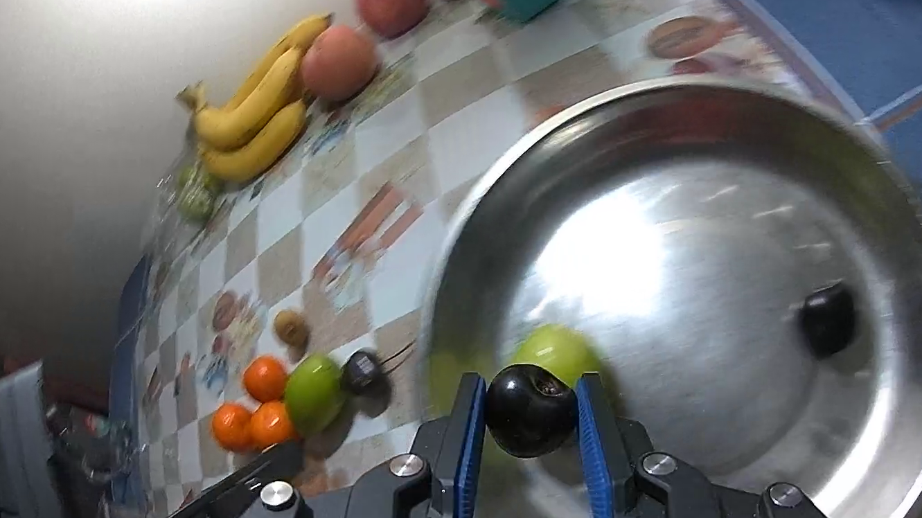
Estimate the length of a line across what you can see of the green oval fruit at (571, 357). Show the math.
True span ~ 3.3 cm
Opposite edges: (525, 338), (601, 370)
Apparent span = sqrt((601 - 525)**2 + (370 - 338)**2) = 82 px
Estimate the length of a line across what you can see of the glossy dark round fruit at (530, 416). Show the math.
True span ~ 2.8 cm
Opposite edges: (530, 363), (530, 458)
Apparent span = 458 - 363 = 95 px
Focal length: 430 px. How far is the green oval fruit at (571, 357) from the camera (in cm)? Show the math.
Depth = focal length * true span / apparent span = 430 * 3.3 / 82 = 17.3 cm
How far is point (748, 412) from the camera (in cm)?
15.1
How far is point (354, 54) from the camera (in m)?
0.317
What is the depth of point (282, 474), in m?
0.165
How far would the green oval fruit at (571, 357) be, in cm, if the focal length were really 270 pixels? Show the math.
Depth = focal length * true span / apparent span = 270 * 3.3 / 82 = 10.9 cm
